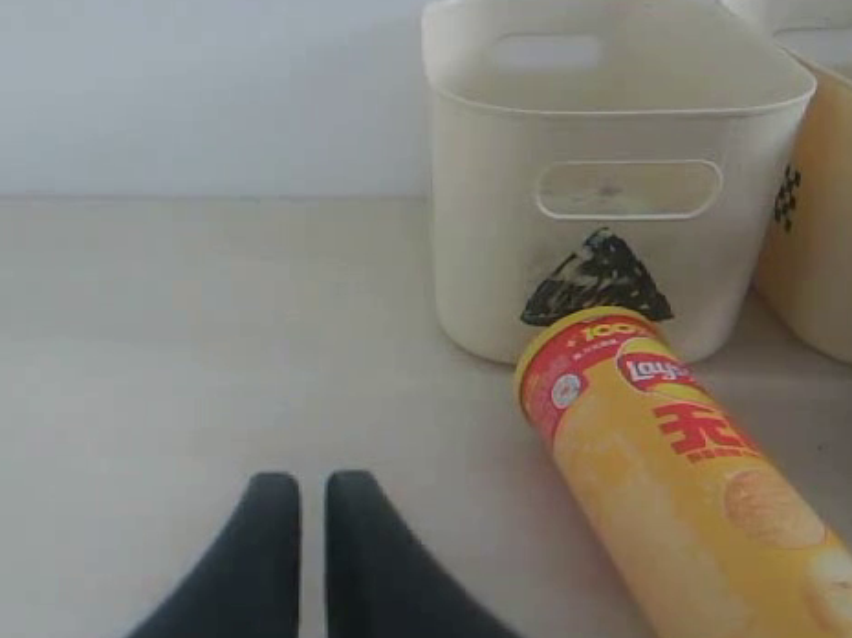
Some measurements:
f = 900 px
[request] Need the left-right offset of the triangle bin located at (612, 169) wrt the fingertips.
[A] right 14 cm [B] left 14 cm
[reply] A
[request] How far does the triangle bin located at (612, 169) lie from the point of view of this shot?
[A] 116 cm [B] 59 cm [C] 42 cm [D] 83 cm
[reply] C
